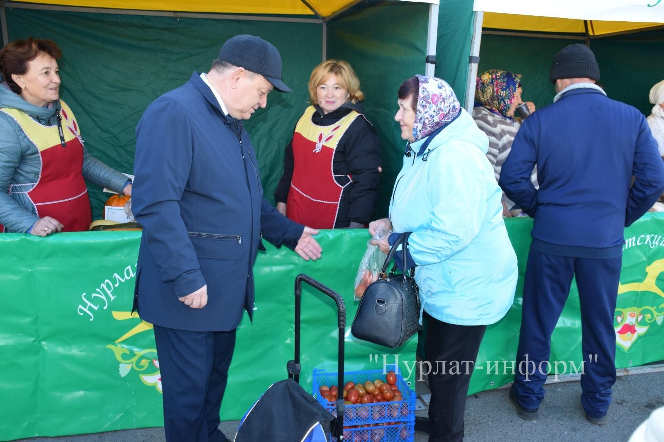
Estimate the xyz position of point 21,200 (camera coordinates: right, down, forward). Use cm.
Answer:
(-159, -11, 271)

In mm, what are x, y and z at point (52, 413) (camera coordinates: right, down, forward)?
(-1351, 928, 2555)

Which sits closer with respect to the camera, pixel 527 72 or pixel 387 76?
pixel 387 76

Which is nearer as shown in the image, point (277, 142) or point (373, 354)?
point (373, 354)

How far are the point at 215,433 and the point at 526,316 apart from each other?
1.73m

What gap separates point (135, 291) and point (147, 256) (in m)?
0.17

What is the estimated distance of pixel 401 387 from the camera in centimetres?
279

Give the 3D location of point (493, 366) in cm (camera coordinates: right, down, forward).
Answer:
(97, 87, 317)

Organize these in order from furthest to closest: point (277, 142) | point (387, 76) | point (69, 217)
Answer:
point (277, 142)
point (387, 76)
point (69, 217)

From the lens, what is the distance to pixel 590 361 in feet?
9.40

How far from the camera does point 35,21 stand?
4094 millimetres

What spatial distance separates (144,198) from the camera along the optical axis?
5.64 feet

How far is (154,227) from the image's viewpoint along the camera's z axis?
67.7 inches

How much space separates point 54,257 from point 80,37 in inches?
101

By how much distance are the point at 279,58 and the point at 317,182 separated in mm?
1566

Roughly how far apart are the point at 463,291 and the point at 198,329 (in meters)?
1.07

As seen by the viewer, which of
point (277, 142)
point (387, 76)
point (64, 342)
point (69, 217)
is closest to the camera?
point (64, 342)

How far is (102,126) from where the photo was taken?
14.5ft

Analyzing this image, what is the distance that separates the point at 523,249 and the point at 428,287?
1063 mm

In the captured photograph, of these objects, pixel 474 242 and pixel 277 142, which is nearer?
pixel 474 242

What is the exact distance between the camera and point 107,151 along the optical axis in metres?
4.48

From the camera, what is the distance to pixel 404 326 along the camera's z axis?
2070 mm

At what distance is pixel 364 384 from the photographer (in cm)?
275
